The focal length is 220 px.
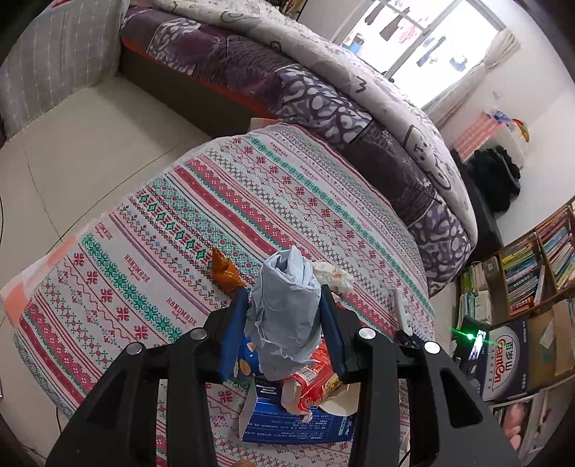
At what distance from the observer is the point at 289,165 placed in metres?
0.38

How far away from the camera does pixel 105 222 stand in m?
0.21

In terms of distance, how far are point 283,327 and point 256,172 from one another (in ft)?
0.96

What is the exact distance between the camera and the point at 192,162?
30.3 cm

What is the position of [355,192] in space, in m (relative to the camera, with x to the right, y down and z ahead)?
(0.154, -0.096, 0.445)

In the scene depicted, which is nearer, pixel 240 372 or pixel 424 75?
pixel 240 372

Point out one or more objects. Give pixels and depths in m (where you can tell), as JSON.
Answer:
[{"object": "flat blue cardboard box", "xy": [298, 422]}, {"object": "crushed red snack packet", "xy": [312, 386], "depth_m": 0.169}, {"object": "small orange crumpled wrapper", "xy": [225, 271], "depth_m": 0.242}, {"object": "worktop", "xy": [223, 200], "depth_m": 0.301}]

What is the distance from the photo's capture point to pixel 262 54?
1.521ft

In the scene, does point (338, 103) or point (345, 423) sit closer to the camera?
point (345, 423)

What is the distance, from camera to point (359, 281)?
34.7 cm

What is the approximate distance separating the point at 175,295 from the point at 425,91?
2761 millimetres

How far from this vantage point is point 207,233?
26.8 centimetres

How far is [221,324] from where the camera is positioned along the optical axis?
8.4cm

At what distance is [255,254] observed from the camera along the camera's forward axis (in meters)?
0.29

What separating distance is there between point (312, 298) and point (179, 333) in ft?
0.58

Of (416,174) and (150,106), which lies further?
(150,106)

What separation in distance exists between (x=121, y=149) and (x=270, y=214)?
0.59 metres

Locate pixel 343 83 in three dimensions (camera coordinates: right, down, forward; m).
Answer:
(0.168, -0.429, 0.487)
